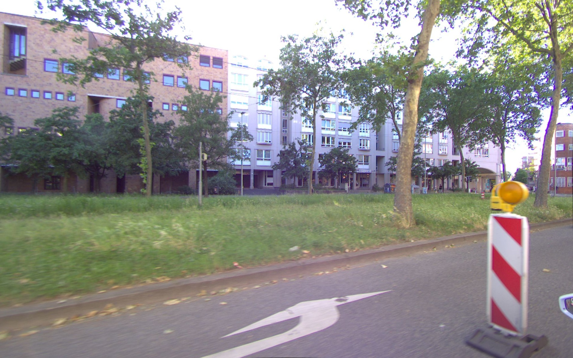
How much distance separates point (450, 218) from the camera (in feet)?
31.6

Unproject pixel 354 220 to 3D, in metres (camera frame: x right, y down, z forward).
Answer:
(1.99, 1.13, 8.86)

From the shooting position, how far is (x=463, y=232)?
310 inches

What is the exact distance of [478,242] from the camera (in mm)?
7507

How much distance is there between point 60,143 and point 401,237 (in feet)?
90.4

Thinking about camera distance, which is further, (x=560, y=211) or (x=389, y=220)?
(x=560, y=211)

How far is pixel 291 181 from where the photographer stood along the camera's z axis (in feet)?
137

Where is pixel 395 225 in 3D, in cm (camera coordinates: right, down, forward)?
(305, 121, 837)

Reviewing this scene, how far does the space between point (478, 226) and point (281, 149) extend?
109ft

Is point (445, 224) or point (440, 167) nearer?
point (445, 224)

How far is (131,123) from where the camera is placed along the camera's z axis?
80.5 ft

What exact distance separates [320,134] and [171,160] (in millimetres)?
24847

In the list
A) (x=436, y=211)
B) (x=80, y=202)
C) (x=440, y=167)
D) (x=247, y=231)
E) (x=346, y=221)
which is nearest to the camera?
(x=247, y=231)

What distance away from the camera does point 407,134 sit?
29.0 feet

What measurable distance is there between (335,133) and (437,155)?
23.3m

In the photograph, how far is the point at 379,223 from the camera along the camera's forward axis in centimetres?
857

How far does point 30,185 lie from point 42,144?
1924 cm

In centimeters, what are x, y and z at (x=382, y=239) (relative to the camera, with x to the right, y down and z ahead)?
(210, 125, 657)

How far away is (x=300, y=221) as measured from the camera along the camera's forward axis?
8296mm

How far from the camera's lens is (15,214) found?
1079 centimetres

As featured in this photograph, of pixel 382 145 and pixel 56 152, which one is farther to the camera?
pixel 382 145

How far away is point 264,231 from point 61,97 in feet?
137

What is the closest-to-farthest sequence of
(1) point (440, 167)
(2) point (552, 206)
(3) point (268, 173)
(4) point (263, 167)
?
1. (2) point (552, 206)
2. (4) point (263, 167)
3. (3) point (268, 173)
4. (1) point (440, 167)
